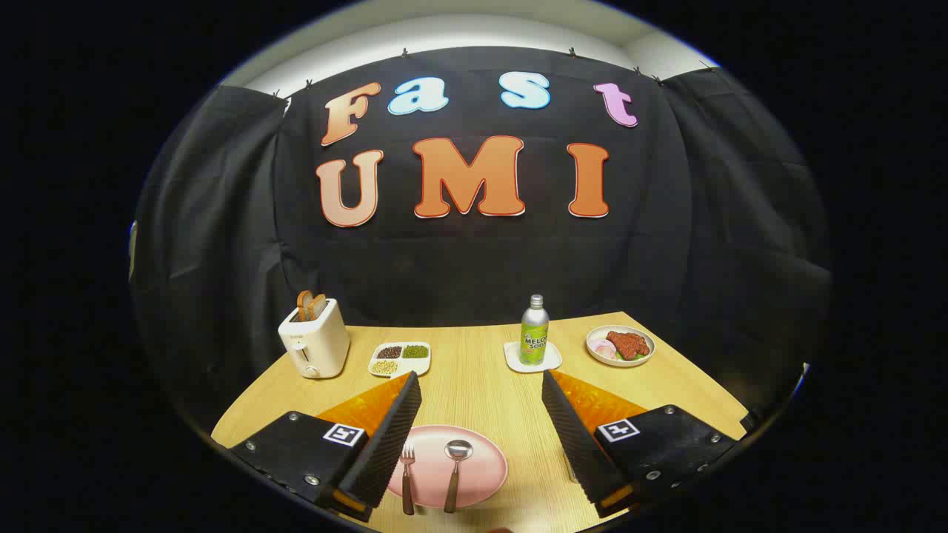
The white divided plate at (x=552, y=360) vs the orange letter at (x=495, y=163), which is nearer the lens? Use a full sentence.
Of the white divided plate at (x=552, y=360) and the orange letter at (x=495, y=163), the camera is closer to the white divided plate.
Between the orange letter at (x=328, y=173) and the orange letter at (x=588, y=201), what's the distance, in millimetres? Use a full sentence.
Taking depth into account, the orange letter at (x=328, y=173) and the orange letter at (x=588, y=201) are 938 mm apart.
